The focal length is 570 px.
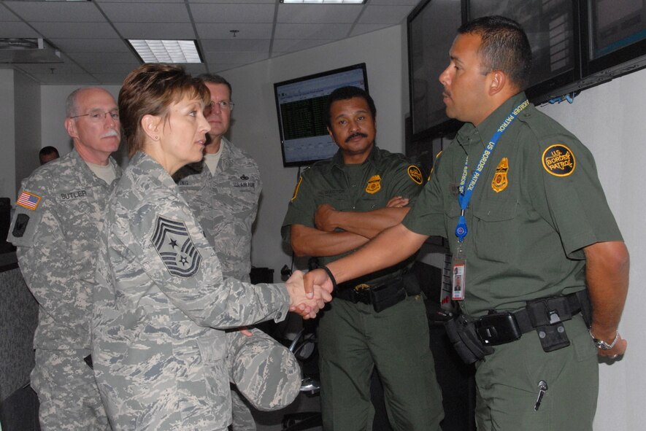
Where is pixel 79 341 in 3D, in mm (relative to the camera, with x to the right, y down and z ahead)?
(-946, 491, 2225)

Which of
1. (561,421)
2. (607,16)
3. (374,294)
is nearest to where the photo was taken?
(561,421)

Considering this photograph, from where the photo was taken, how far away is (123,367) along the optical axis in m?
1.41

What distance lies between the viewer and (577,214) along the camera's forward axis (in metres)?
1.34

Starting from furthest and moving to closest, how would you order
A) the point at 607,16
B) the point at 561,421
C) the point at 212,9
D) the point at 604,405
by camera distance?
the point at 212,9 → the point at 604,405 → the point at 607,16 → the point at 561,421

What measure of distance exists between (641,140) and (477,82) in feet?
1.78

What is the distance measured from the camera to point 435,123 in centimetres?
328

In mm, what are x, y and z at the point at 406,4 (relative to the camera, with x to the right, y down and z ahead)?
(675, -1718, 4641)

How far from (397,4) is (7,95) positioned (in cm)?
485

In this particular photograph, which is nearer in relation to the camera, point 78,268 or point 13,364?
point 78,268

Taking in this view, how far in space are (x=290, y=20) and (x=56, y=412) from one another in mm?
3826

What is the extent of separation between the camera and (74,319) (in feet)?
7.25

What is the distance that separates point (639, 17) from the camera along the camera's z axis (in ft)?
4.92

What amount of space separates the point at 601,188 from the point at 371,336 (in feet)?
4.02

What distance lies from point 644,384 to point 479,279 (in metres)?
0.69

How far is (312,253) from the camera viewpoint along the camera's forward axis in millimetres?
2486

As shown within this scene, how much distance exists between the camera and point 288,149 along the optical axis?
6043 millimetres

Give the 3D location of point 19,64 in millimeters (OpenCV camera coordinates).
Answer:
(-3504, -1744, 6598)

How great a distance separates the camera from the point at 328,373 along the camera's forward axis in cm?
245

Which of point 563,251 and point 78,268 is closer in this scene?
point 563,251

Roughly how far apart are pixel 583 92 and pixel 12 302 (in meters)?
2.61

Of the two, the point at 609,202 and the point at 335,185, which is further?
the point at 335,185

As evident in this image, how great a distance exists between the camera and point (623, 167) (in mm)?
1820
